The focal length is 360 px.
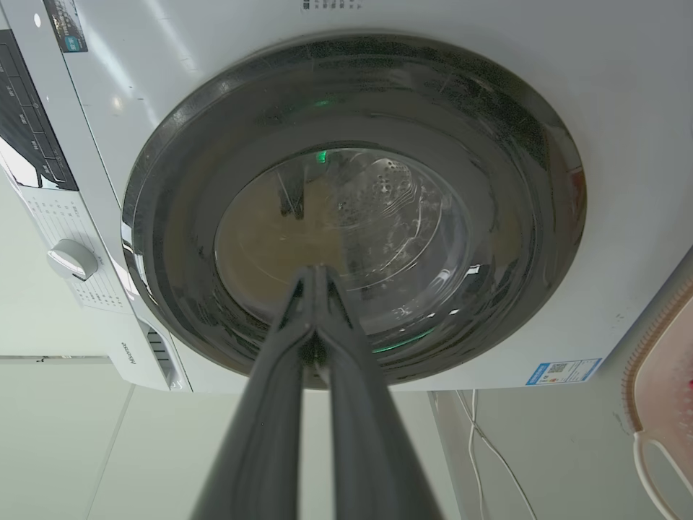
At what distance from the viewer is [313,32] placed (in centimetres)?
29.0

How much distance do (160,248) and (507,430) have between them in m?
1.03

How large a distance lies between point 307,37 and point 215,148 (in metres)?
0.12

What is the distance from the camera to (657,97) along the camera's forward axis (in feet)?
1.20

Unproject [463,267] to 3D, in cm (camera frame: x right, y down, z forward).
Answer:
(14.2, 0.9, 45.5)

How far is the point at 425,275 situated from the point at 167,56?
0.39m

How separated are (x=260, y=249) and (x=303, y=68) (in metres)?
0.24

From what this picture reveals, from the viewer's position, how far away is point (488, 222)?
40.0 centimetres

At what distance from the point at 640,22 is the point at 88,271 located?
64.5cm

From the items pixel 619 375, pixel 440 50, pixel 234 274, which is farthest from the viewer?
pixel 619 375

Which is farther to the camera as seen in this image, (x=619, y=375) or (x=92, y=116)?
(x=619, y=375)

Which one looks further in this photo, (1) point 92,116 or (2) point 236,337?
(2) point 236,337

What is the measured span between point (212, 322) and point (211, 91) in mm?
290

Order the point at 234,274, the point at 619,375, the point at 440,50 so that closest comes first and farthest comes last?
the point at 440,50
the point at 234,274
the point at 619,375

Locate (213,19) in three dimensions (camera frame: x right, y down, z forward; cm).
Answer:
(-10.8, -19.6, 27.5)

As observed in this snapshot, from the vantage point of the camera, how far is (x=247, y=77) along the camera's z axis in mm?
268

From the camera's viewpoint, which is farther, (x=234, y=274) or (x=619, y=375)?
(x=619, y=375)

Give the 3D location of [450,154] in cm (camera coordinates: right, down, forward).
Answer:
(9.5, -9.7, 33.8)

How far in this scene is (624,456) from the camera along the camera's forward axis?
627 millimetres

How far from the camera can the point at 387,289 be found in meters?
0.53

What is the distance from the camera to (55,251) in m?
0.41

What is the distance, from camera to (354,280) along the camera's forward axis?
1.704ft

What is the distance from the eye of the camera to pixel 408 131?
312 mm
